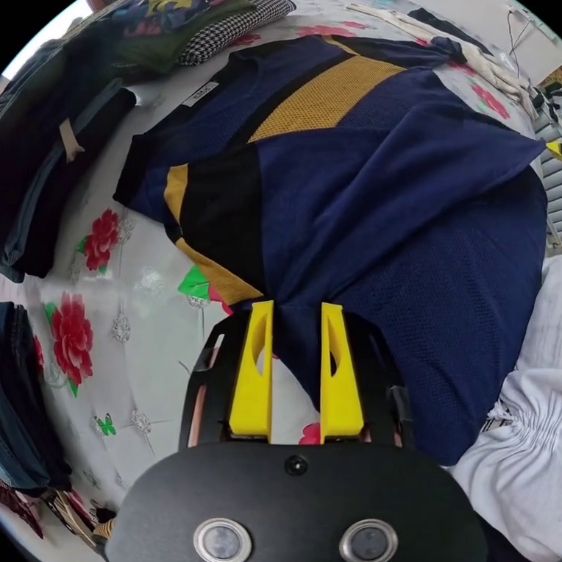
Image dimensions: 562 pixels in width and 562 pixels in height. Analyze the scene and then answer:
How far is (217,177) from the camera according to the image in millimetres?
225

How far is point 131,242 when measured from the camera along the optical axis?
243mm

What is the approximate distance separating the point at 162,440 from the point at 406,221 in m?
0.43

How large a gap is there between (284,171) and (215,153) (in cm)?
10.1

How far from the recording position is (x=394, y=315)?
197mm

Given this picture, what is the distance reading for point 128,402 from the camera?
0.22 meters

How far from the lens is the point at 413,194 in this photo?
200mm

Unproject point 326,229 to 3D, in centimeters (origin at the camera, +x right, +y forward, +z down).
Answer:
(4.6, 20.4, -5.3)

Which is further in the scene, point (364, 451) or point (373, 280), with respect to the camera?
point (373, 280)

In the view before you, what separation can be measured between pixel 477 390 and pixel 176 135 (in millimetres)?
572

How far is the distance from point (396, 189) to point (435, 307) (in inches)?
5.65

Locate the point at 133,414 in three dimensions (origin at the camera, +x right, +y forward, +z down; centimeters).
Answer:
(-22.4, 22.0, 18.5)

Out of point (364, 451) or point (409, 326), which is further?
point (409, 326)

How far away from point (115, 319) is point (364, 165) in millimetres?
374

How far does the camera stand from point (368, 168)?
0.644 ft

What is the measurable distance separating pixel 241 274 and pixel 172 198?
0.392 feet

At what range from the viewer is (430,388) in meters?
0.19

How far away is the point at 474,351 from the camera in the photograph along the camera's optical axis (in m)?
0.18

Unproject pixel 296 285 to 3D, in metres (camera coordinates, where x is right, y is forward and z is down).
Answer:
(0.016, 0.205, 0.004)

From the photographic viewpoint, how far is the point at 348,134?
0.22 m
